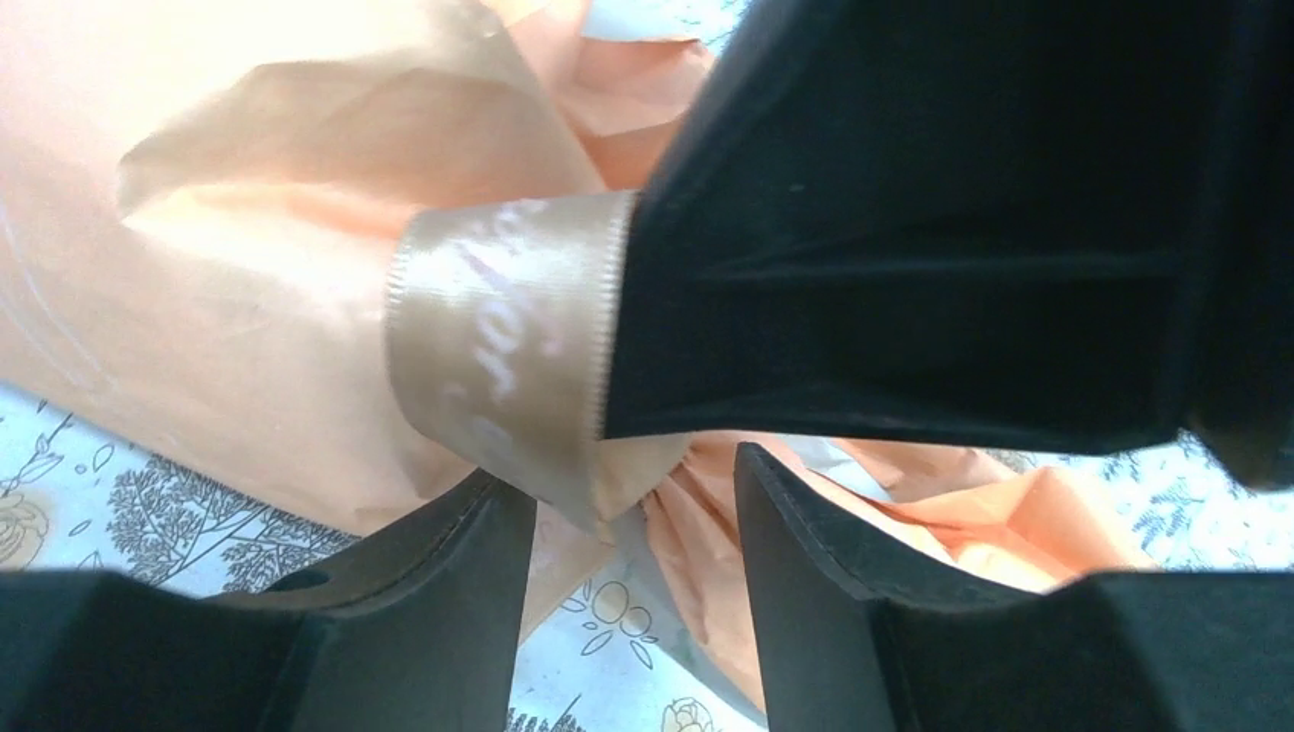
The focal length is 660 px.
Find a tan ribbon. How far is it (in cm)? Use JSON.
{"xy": [505, 270], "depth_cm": 7.9}
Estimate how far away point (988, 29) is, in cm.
6.2
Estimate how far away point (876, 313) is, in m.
0.079
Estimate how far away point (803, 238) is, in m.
0.076
